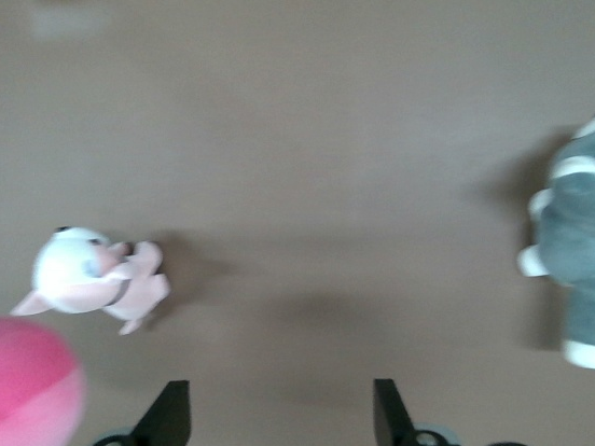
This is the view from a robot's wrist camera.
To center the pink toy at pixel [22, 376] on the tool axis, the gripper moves 19 cm left and 5 cm down.
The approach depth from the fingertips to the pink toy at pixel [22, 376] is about 12 cm.
